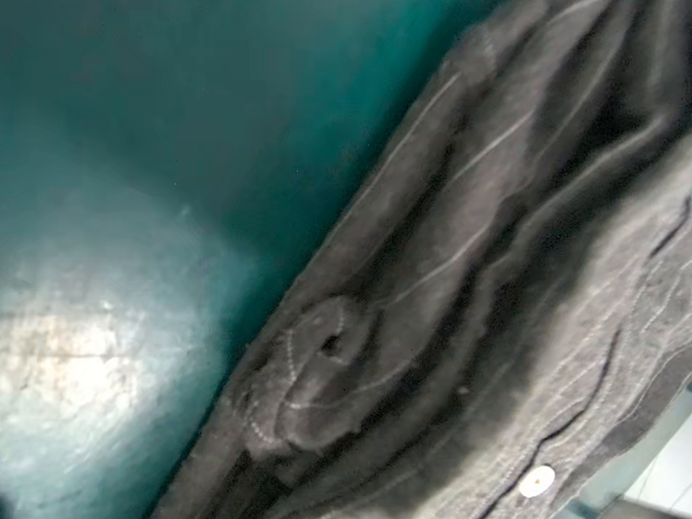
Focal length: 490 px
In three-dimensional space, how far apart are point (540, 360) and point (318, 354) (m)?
0.041 m
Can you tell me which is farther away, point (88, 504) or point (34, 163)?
I think point (88, 504).
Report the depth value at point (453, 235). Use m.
I'd estimate 0.103 m.
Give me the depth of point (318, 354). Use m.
Roughly 0.102 m from the viewpoint.
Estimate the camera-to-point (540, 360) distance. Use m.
Somewhere near 0.100 m.
